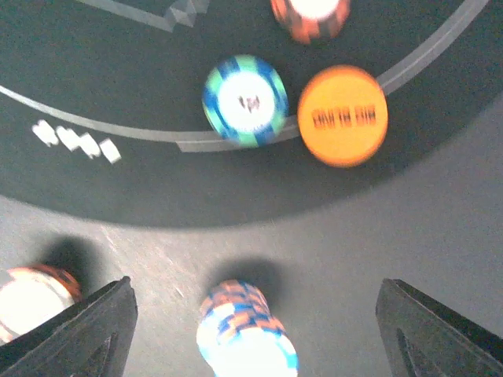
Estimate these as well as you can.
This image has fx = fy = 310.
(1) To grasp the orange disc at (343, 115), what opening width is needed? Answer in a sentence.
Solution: The real width of the orange disc at (343, 115) is roughly 4.9 centimeters.
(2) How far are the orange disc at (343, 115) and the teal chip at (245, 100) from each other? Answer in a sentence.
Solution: The segment joining the orange disc at (343, 115) and the teal chip at (245, 100) has a length of 5.3 centimeters.
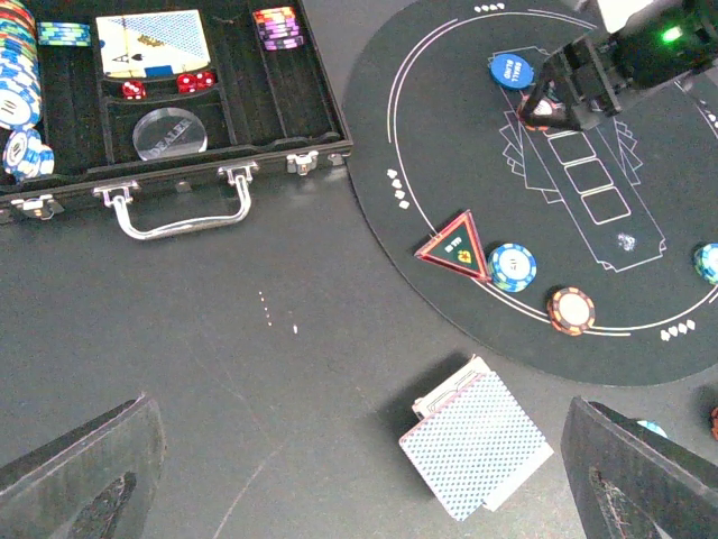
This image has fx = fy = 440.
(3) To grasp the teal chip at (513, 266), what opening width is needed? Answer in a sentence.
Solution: The real width of the teal chip at (513, 266) is roughly 4.2 centimeters.
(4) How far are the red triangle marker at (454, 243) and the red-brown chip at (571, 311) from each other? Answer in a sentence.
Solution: The segment joining the red triangle marker at (454, 243) and the red-brown chip at (571, 311) has a length of 11.7 centimeters.
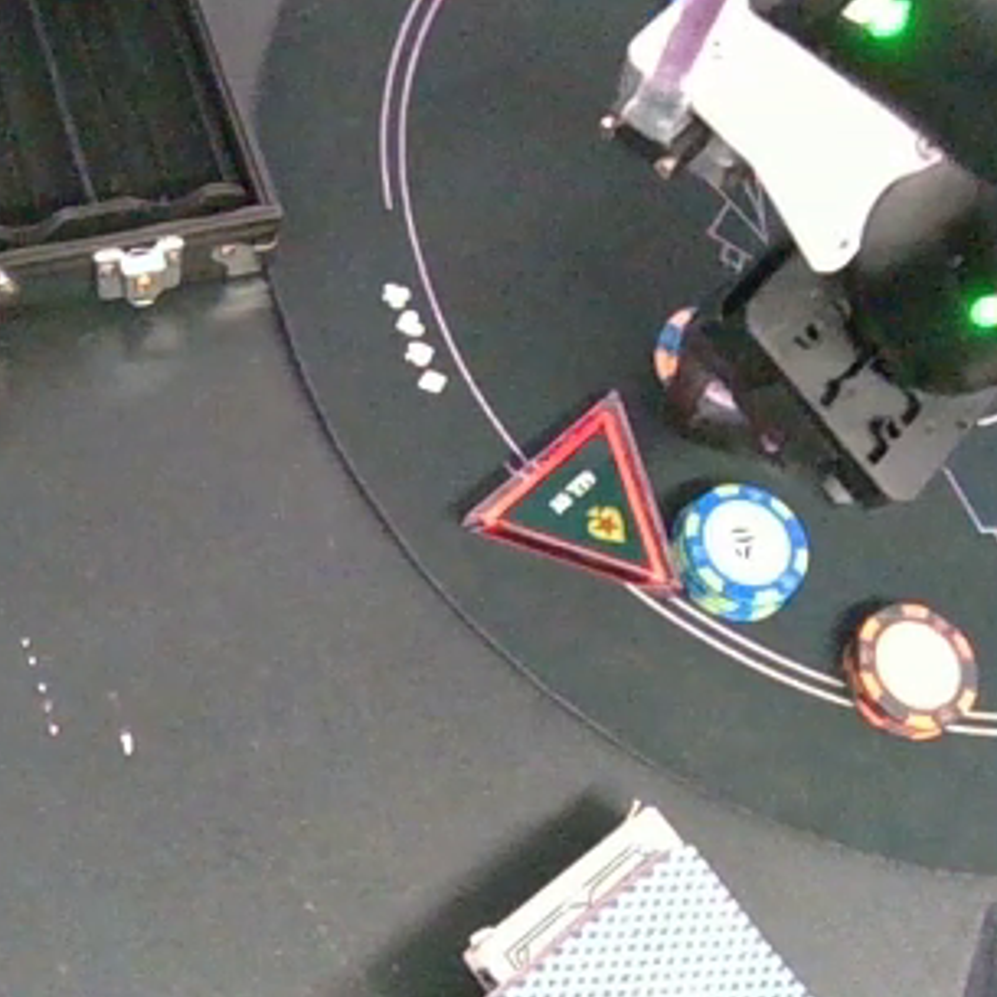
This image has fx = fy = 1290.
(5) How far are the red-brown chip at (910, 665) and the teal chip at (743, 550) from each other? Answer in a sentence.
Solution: The segment joining the red-brown chip at (910, 665) and the teal chip at (743, 550) has a length of 6.2 centimeters.
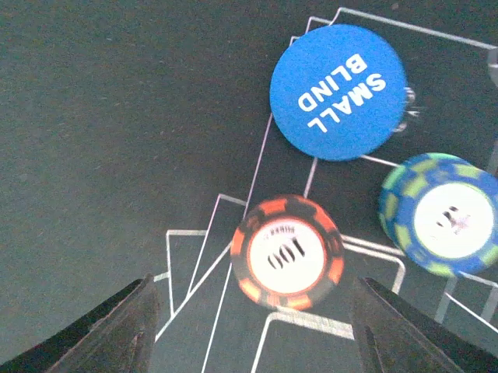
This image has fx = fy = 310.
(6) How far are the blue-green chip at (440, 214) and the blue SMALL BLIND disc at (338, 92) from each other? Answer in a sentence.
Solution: The segment joining the blue-green chip at (440, 214) and the blue SMALL BLIND disc at (338, 92) has a length of 5.6 centimeters.
